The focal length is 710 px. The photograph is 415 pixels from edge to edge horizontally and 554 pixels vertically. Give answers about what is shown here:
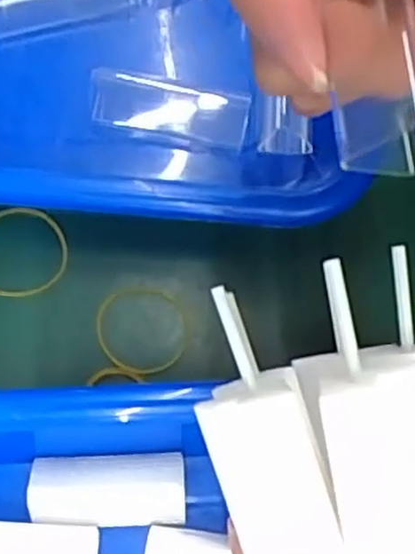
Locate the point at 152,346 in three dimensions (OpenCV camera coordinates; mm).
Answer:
(-18, 23, 233)

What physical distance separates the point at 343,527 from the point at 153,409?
0.08m

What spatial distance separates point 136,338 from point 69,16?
12.1cm

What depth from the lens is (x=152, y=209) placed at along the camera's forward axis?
21.9 cm

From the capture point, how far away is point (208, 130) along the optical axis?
24.6 centimetres

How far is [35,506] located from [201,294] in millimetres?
87

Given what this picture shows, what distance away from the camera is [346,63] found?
0.507 feet

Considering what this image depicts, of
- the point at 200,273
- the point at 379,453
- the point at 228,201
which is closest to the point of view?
the point at 379,453

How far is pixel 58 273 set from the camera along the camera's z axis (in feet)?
0.78

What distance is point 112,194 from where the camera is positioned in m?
0.22

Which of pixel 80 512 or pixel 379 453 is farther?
pixel 80 512

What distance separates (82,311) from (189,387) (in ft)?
0.19

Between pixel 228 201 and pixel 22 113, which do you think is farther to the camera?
pixel 22 113

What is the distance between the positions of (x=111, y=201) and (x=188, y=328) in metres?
0.05

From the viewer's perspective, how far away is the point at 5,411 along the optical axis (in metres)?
0.19

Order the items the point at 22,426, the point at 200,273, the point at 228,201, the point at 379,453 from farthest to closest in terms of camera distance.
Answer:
the point at 200,273 > the point at 228,201 > the point at 22,426 > the point at 379,453

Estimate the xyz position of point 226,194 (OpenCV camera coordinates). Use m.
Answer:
(0.006, -0.025, 0.220)

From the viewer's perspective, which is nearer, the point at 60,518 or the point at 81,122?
the point at 60,518

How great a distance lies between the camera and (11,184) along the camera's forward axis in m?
0.22

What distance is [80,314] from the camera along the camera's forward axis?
238mm

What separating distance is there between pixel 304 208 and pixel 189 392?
0.07 m

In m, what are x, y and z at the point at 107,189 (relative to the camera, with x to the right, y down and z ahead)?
(-0.031, -0.027, 0.219)

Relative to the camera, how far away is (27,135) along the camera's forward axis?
0.24m
